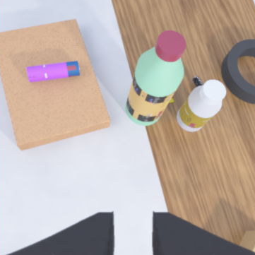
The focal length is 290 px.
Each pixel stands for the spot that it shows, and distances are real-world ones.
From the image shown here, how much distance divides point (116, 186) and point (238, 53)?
29.6 cm

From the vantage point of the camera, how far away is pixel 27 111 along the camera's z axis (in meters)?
0.40

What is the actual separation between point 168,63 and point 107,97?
15.8 centimetres

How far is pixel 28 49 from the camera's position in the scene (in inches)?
16.90

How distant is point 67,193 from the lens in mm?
388

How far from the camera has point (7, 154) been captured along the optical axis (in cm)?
39.7

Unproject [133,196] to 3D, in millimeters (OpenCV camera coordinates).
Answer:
(8, 97, 397)

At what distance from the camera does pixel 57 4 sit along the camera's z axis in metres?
0.50

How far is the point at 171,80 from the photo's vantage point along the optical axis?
0.33 metres

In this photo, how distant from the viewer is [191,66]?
48.7 centimetres

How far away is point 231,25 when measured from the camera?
529mm

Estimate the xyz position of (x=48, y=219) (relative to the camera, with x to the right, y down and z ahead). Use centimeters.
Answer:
(-10.4, 12.0, 37.3)

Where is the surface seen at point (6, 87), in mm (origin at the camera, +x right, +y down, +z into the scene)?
(-169, -55, 403)

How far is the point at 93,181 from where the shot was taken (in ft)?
1.30
